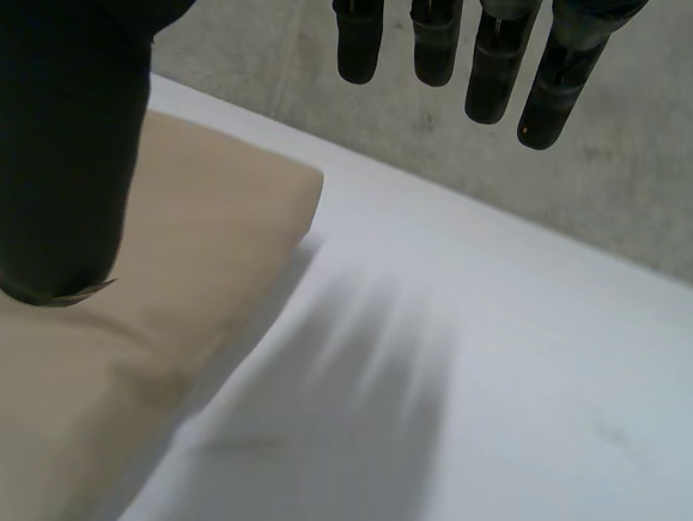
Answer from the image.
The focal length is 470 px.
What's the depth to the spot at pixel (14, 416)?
166mm

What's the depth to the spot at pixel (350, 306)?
308mm

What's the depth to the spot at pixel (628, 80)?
529mm

